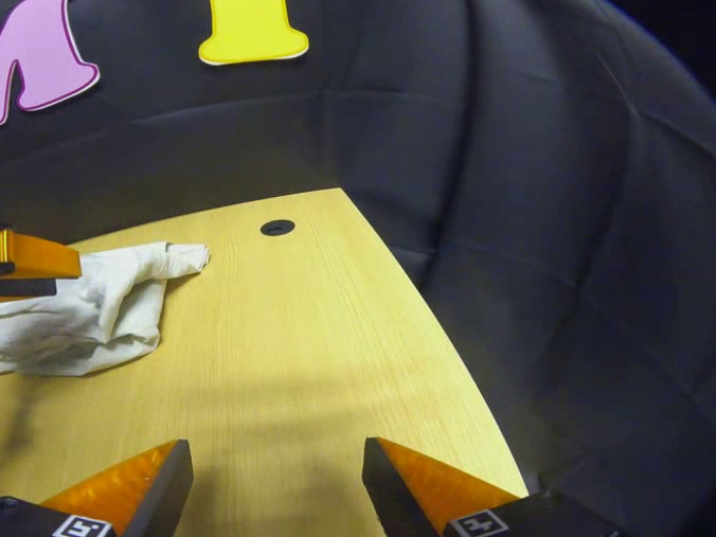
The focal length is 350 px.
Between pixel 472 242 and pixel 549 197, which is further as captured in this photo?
pixel 472 242

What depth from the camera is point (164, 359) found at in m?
0.29

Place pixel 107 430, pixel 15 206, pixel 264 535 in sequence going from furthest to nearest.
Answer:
pixel 15 206
pixel 107 430
pixel 264 535

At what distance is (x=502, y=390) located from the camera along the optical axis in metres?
0.64

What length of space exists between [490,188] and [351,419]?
0.49 meters

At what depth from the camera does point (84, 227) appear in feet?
1.66

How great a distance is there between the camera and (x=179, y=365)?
0.29 m

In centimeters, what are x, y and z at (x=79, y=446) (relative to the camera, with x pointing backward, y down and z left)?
(-18.6, 18.2, 24.1)

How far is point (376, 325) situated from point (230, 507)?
229mm

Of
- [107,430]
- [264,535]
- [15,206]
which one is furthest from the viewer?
[15,206]

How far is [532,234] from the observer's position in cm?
52.3

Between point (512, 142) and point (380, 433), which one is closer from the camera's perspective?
point (380, 433)

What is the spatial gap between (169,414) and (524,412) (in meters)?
0.67

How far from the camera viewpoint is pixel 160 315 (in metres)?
0.34

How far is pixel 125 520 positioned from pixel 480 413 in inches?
9.93

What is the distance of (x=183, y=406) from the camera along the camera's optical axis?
0.24 metres

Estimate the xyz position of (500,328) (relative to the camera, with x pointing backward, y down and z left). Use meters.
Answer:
(-0.618, 0.123, -0.286)

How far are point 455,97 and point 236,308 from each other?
563 mm

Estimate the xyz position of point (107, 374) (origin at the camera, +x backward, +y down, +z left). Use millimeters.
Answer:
(-268, 125, 260)

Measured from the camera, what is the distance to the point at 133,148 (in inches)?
17.54

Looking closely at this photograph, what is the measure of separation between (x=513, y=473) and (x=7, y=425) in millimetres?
500

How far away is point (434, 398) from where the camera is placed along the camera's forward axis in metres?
0.26
